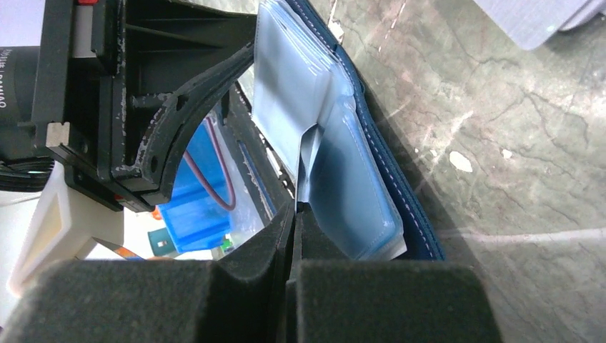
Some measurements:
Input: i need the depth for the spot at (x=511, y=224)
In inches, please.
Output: approx. 3.5 in
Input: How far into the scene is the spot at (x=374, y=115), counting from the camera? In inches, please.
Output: approx. 5.1 in
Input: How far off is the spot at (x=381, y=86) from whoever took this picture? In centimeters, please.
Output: approx. 12.0 cm
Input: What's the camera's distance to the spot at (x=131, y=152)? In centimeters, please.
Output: approx. 13.2 cm
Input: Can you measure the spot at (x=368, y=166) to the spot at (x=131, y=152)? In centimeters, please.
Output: approx. 10.0 cm
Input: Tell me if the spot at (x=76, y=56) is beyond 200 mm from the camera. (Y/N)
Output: N
